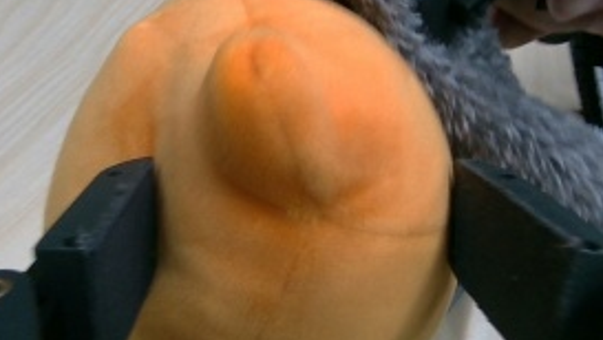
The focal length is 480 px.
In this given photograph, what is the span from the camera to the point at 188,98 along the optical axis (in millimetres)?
89

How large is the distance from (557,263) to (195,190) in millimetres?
59

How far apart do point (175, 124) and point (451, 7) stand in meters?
0.089

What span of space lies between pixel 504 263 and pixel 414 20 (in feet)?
0.233

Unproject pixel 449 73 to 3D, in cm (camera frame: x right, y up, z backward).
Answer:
(4.0, 2.6, -13.4)

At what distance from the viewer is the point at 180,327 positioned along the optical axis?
0.287ft

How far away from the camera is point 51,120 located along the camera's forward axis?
241mm

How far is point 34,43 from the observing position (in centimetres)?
28.0

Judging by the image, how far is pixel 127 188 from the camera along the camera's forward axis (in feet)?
0.265

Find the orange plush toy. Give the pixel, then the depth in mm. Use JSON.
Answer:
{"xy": [279, 215], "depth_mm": 84}

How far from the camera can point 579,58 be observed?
359mm

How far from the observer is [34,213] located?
20.2 cm

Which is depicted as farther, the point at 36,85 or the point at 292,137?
the point at 36,85

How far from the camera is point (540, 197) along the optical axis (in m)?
0.085

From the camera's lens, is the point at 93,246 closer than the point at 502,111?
Yes

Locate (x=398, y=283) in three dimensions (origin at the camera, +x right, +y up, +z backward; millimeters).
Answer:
(17, -21, -90)

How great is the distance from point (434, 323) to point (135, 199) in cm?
6.7

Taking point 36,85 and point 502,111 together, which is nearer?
point 502,111
